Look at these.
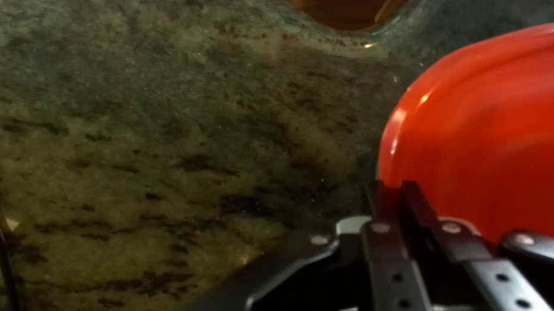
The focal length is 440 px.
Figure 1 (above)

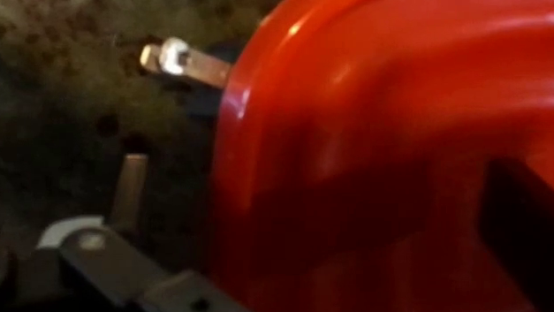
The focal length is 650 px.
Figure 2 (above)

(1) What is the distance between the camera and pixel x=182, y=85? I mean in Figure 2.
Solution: 16.8 centimetres
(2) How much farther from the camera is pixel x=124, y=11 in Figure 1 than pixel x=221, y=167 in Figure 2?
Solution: 12.1 centimetres
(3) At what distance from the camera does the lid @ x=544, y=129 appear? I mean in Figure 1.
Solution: 17.0 centimetres
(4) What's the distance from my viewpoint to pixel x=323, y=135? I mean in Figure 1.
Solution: 31.1 centimetres
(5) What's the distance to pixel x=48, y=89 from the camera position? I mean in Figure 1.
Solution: 27.8 centimetres
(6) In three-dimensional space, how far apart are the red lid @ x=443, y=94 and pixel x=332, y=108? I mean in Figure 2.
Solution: 2.9 centimetres
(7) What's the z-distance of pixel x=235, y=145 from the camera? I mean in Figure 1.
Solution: 30.5 centimetres
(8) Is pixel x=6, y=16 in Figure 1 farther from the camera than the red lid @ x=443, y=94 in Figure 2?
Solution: yes
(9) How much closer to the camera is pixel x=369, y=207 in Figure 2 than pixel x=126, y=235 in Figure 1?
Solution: 14.3 centimetres
